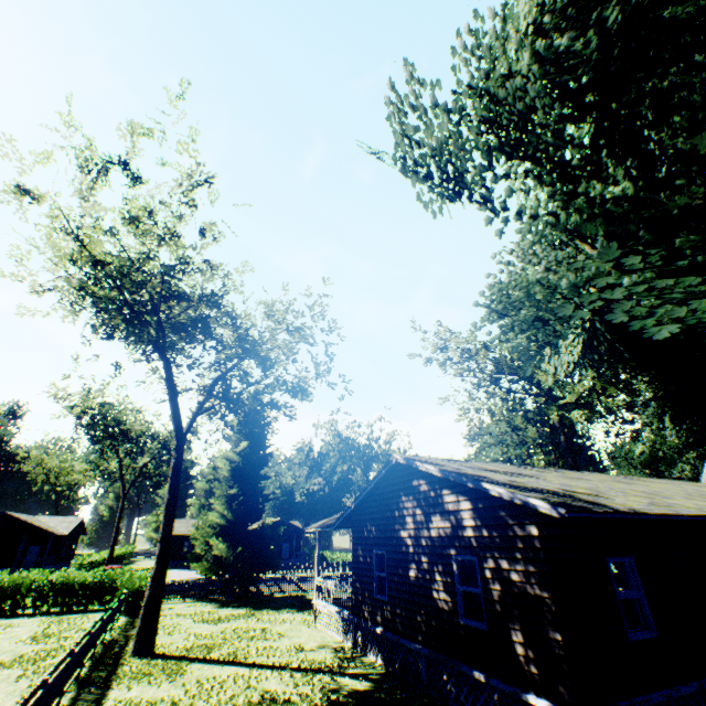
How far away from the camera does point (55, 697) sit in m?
8.77

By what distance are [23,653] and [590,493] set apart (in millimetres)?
21095

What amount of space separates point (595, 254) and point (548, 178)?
3.83 metres

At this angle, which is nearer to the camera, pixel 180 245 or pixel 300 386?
pixel 180 245

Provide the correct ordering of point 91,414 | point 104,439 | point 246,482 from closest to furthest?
point 246,482 → point 104,439 → point 91,414

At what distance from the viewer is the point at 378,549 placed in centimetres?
1390

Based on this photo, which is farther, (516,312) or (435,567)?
(516,312)

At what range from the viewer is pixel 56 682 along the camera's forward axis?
8562 mm

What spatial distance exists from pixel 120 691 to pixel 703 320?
1818 cm

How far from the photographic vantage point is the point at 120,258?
620 inches

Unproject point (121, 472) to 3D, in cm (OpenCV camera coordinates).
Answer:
(-2742, 1420, 4188)

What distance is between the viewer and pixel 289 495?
73125 millimetres

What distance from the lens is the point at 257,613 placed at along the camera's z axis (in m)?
20.6

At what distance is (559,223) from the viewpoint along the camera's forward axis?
37.9ft

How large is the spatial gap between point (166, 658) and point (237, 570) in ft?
49.2

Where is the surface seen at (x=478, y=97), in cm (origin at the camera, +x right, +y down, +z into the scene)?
(289, -589, 815)

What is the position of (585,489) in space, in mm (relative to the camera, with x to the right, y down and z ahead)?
(6799, 3989, 10336)

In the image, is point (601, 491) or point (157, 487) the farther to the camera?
point (157, 487)

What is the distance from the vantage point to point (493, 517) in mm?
9141

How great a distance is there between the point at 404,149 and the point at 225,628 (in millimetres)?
22048

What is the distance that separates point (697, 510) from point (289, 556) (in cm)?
5985

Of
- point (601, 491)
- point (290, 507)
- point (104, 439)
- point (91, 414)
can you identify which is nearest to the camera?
point (601, 491)

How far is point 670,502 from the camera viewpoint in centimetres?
997
